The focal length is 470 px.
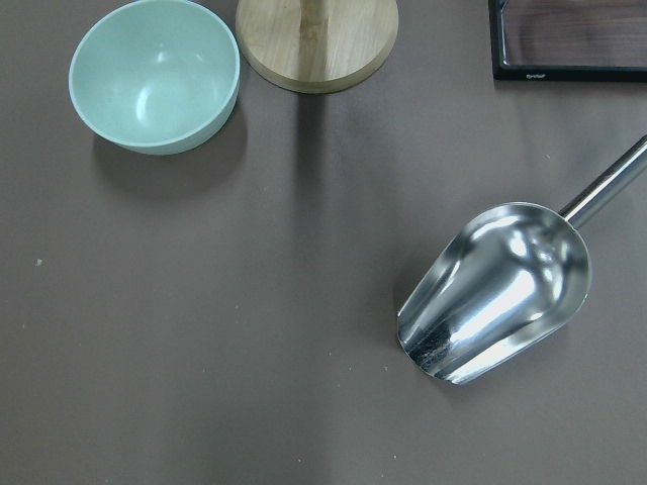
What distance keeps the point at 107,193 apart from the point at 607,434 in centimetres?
43.9

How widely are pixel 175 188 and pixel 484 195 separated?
263mm

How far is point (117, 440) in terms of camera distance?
35.2 centimetres

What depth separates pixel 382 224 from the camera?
38.8 cm

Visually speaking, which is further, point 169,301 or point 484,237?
point 169,301

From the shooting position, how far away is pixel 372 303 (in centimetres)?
37.2

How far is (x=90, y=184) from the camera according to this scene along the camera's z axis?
1.324 ft

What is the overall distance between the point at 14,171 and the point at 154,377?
222 mm

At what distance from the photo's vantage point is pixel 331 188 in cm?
39.8

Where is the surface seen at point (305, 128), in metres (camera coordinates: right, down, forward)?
(-0.017, -0.099, 0.412)

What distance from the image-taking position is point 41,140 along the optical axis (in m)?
0.415

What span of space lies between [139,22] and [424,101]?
0.252 m

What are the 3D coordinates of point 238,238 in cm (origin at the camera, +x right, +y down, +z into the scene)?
(-7.2, -0.2, 38.8)

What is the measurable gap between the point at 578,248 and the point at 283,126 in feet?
0.836

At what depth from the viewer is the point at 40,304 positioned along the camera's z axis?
379 millimetres

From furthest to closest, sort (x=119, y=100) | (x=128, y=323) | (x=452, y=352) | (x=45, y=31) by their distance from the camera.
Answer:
1. (x=45, y=31)
2. (x=119, y=100)
3. (x=128, y=323)
4. (x=452, y=352)

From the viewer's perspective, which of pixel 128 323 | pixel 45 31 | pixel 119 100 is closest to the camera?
pixel 128 323

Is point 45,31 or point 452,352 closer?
point 452,352

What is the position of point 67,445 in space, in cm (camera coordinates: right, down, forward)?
(-19.4, 15.4, 35.2)

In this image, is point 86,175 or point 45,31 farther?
point 45,31

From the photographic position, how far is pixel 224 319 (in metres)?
0.372

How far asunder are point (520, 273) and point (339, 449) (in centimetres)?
18.9

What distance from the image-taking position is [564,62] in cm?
41.2
